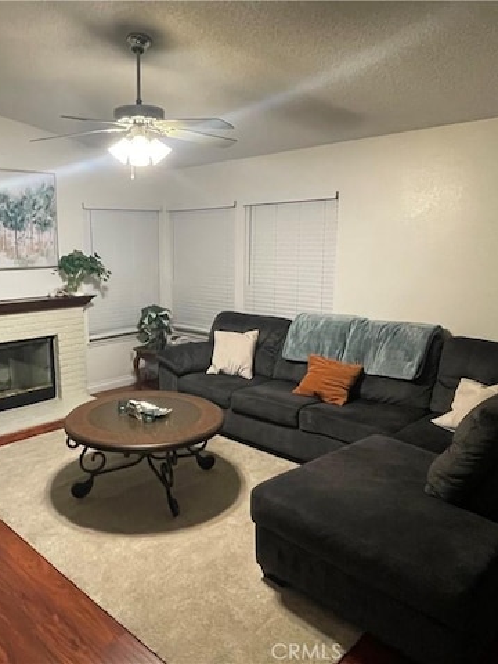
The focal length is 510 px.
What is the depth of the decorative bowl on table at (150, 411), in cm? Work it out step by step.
Edge pixels: (125, 403), (167, 417)
Real size ≈ 27.9 cm
Size in the image = sqrt((167 - 125)^2 + (417 - 403)^2) = 44 px
Distance = focal length * real size / size in the image = 510 * 27.9 / 44 = 323.4 cm
